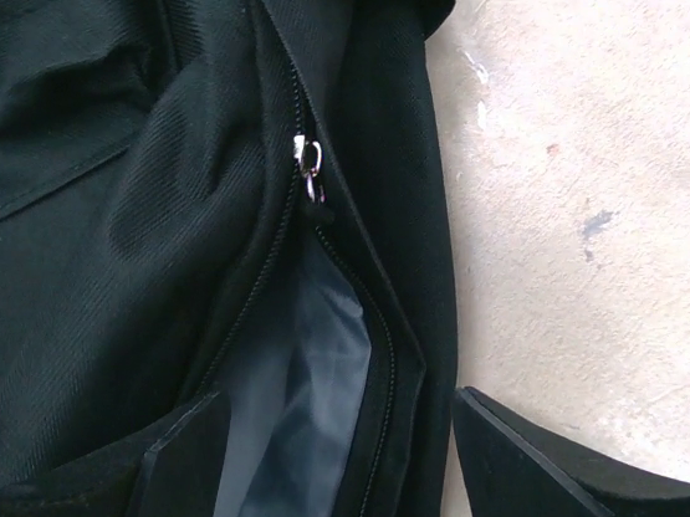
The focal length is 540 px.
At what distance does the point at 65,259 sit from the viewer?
19.8 cm

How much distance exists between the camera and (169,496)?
93 millimetres

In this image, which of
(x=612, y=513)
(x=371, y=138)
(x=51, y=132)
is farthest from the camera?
(x=51, y=132)

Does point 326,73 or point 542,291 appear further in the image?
point 542,291

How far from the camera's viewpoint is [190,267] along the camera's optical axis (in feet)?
0.47

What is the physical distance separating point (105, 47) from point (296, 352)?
11.8 cm

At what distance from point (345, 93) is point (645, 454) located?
0.14m

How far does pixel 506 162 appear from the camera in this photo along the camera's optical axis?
0.598 ft

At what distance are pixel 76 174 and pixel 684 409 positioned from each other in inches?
8.58

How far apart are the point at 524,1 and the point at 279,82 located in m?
0.10

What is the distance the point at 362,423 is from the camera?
157 mm

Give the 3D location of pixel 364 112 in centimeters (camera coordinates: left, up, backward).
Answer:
(-0.6, 4.5, -16.7)

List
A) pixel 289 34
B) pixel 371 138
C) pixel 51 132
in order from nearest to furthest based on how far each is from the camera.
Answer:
pixel 289 34
pixel 371 138
pixel 51 132

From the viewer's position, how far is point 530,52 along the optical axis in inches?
7.31

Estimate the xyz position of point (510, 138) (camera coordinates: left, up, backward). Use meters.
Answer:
(-0.056, 0.041, -0.183)

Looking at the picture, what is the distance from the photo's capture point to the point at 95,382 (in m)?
0.14

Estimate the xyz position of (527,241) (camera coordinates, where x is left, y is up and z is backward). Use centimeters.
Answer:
(-6.0, 0.5, -17.6)

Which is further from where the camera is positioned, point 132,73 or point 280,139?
point 132,73

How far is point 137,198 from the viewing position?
0.466 ft

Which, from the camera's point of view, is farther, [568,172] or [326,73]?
[568,172]

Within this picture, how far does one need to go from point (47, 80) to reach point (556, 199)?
178mm

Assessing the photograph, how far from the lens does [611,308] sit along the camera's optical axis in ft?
0.54

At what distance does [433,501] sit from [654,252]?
0.10 meters
